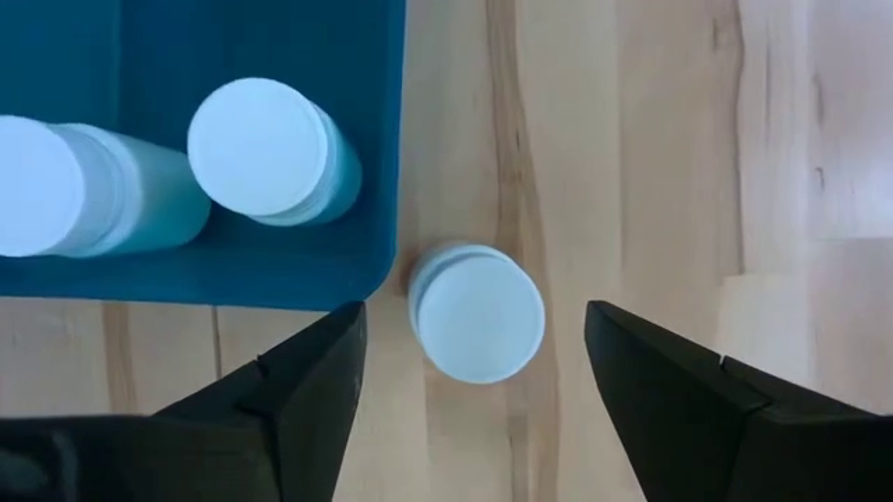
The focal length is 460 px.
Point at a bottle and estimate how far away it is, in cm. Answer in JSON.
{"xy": [103, 195], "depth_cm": 12.2}
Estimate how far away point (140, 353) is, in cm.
18.8
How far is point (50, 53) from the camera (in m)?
0.178
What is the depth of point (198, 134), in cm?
11.7
